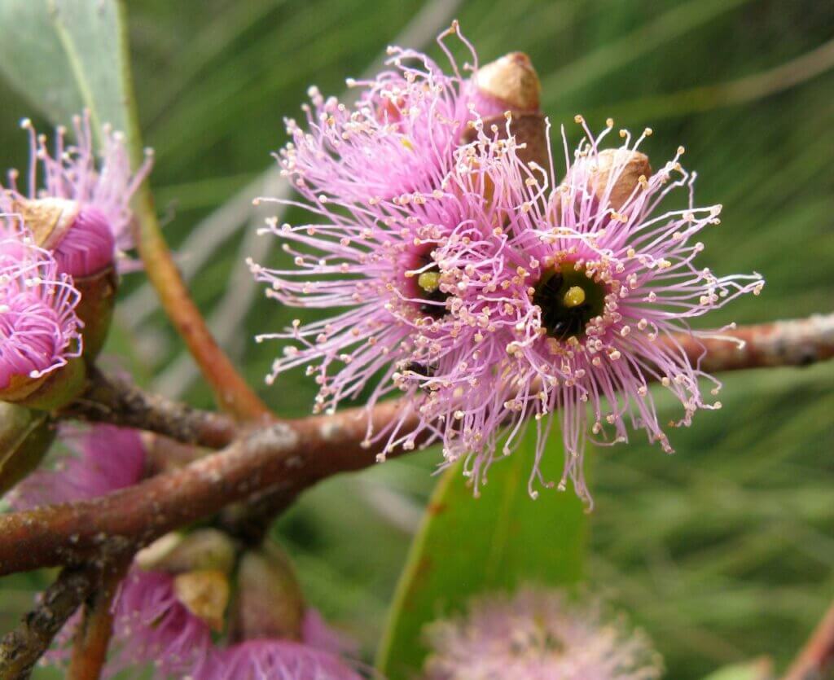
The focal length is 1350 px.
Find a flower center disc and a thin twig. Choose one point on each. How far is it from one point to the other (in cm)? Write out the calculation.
Flower center disc: pixel (568, 301), depth ≈ 11.3 cm
Thin twig: pixel (192, 319), depth ≈ 14.1 cm
Difference across the image ≈ 3.6 cm
Depth difference = 14.1 - 11.3 = 2.8 cm
Distance = √(difference across the image² + depth difference²) = √(3.6² + 2.8²) = 4.6 cm
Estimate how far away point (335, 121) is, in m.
0.120
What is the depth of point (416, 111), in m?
0.117
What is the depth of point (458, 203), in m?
0.115
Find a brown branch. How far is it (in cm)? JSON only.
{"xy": [150, 412], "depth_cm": 13.0}
